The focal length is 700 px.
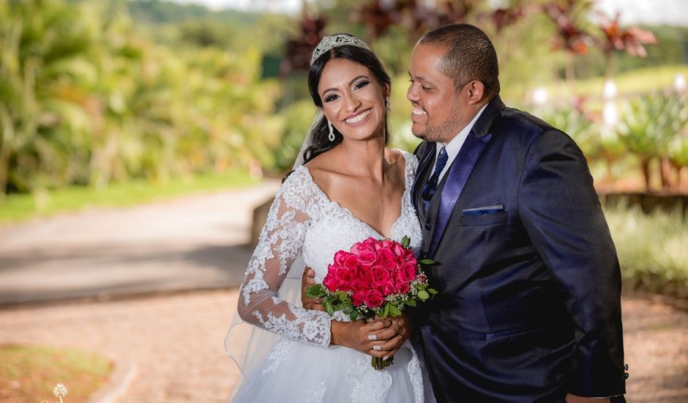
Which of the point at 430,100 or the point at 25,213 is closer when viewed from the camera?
the point at 430,100

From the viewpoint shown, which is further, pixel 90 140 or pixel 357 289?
pixel 90 140

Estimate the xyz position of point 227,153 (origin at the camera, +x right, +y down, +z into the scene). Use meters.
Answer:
(-5.07, -2.08, 30.52)

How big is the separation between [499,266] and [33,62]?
66.0 feet

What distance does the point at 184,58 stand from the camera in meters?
33.2

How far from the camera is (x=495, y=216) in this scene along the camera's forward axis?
2346mm

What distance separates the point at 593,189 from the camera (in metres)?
2.25

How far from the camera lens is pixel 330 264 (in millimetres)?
2570

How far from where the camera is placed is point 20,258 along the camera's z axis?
11.8 metres

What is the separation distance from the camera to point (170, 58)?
1104 inches

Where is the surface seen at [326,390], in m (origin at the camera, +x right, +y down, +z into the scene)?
(-0.07, 0.80, 2.98)

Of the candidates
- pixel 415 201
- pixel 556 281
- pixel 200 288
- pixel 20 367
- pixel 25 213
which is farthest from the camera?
pixel 25 213

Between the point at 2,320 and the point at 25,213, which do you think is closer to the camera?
the point at 2,320

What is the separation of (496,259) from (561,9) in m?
9.29

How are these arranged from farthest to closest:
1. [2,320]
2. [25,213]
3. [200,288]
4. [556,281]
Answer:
[25,213] > [200,288] > [2,320] > [556,281]

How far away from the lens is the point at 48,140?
1998 cm

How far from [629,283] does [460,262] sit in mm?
6464

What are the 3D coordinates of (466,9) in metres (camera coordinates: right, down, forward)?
(1.66, -2.59, 9.52)

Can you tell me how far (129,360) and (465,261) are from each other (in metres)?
4.69

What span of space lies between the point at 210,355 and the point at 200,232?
27.5ft

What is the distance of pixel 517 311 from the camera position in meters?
2.40

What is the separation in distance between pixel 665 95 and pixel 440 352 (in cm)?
989

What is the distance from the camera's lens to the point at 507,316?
2.40m
